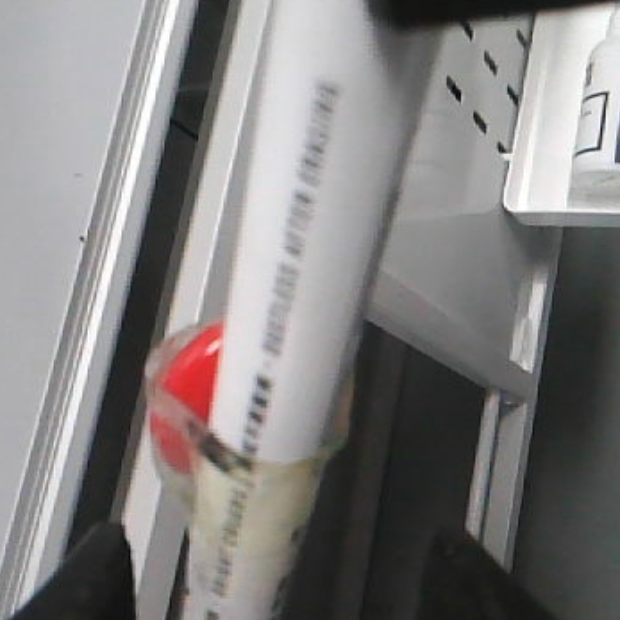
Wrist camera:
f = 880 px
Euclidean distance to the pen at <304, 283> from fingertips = 5 centimeters
